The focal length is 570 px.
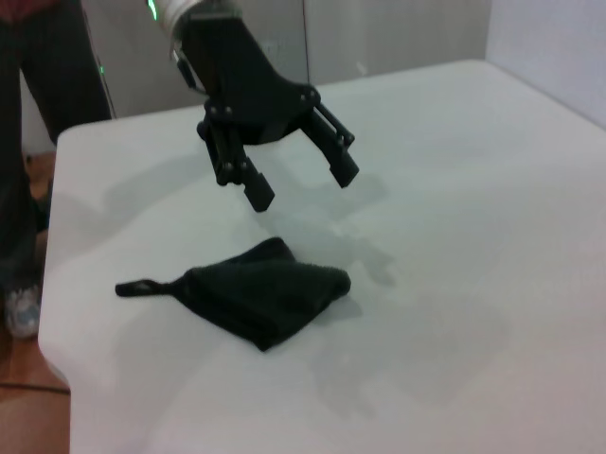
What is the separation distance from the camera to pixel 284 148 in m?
0.629

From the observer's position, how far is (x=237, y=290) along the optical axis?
42.0cm

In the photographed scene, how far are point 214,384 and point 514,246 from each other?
27.1 cm

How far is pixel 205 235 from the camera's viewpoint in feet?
1.669

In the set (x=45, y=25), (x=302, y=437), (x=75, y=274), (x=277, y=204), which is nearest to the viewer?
(x=302, y=437)

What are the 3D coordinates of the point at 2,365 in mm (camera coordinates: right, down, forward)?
(-708, 315, 1336)

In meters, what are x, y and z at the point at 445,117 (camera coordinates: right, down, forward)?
(0.161, -0.132, 0.678)

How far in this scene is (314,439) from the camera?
0.340m

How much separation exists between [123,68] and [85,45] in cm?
57.6

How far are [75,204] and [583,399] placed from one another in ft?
1.518

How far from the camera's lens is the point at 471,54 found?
3.927 feet

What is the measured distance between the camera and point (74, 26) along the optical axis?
1.327 metres

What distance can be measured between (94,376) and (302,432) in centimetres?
14.7

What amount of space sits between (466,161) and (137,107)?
1.665m

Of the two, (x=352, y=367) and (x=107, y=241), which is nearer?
(x=352, y=367)

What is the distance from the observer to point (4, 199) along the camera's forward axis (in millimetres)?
1286

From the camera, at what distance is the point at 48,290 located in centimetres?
46.0

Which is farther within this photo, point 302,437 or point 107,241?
point 107,241

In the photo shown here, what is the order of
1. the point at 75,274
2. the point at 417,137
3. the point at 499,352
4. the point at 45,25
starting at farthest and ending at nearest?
the point at 45,25 > the point at 417,137 > the point at 75,274 > the point at 499,352

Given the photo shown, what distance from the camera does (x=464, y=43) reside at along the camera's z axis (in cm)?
121.2

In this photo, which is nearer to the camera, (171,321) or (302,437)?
(302,437)

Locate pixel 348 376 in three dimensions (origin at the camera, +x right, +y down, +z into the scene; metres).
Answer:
(0.026, 0.097, 0.376)

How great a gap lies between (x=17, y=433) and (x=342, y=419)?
1086mm
